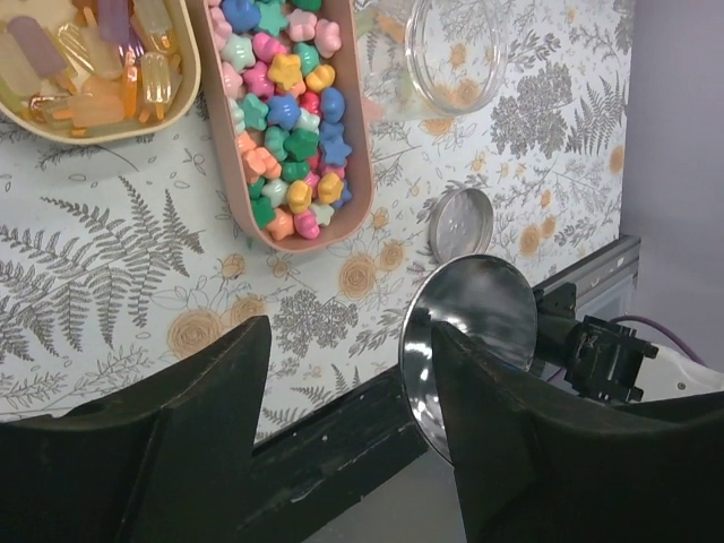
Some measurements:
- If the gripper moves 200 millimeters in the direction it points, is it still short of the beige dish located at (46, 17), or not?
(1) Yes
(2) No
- 2
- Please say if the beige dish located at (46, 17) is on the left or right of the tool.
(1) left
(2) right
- 1
